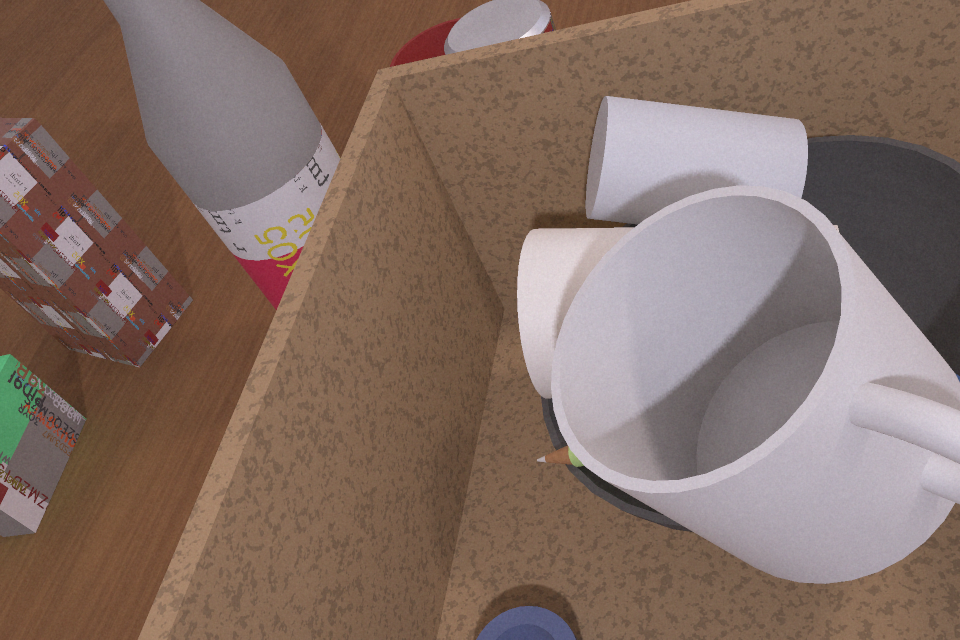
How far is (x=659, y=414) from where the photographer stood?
0.271 m

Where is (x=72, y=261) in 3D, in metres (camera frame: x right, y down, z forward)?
(-0.263, -0.038, 0.556)

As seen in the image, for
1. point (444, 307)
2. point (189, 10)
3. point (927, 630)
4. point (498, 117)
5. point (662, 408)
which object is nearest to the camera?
point (662, 408)

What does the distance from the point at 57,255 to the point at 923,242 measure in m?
0.489

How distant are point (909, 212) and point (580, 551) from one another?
0.202 meters

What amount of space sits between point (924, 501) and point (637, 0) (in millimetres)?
573

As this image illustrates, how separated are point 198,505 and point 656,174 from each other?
0.201m

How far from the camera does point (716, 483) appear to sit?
0.618ft

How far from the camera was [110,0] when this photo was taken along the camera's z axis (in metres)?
0.362

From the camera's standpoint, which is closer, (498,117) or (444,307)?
(498,117)

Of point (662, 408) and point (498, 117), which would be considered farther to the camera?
point (498, 117)

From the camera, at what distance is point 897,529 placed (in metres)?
0.218

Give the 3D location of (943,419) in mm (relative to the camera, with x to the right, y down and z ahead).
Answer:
(92, 20, 171)

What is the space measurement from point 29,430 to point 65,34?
78.8cm

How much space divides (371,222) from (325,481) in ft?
0.377

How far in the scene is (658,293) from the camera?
25.8cm

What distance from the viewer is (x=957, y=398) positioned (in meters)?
0.227

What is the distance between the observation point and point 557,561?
1.309 ft

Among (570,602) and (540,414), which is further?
(540,414)

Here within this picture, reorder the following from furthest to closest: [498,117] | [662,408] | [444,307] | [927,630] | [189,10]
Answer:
[444,307] → [498,117] → [189,10] → [927,630] → [662,408]

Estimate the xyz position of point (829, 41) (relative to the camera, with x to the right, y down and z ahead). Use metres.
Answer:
(0.143, -0.114, 0.351)

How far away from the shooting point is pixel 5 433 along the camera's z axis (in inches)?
20.75

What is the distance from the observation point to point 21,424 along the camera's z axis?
540 millimetres
